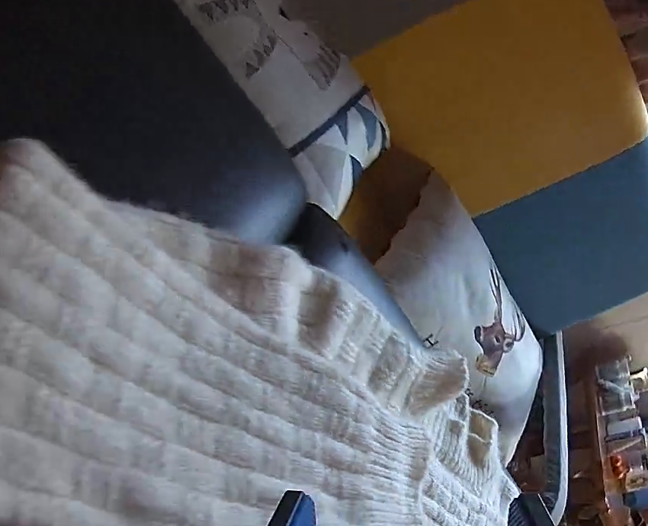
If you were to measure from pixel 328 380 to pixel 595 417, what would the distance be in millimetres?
1251

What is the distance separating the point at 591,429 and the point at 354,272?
1194 mm

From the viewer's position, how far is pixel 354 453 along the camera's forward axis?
0.733 feet

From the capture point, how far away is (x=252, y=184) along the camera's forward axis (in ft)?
0.982

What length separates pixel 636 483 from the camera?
50.32 inches

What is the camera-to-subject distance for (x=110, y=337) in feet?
0.551

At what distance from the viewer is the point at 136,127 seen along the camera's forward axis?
23.7 cm

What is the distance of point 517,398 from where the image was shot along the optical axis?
826 mm

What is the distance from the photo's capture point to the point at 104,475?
14.1cm

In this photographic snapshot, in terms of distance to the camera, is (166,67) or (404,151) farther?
(404,151)

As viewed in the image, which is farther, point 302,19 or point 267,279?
point 302,19

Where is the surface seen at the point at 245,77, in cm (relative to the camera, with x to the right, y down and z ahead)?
(-9.7, -22.0, 51.7)

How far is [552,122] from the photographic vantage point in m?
0.758

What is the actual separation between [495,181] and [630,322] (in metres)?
0.823

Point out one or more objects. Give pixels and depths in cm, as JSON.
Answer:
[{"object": "cluttered side table", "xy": [632, 453], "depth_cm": 115.6}, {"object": "cream chunky-knit sweater", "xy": [144, 376], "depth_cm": 17.1}]

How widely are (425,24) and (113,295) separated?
718 millimetres

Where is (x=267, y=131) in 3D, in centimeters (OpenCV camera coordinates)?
(-4.3, -9.7, 33.3)

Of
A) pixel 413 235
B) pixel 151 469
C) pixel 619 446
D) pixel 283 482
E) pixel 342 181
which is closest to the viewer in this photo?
pixel 151 469
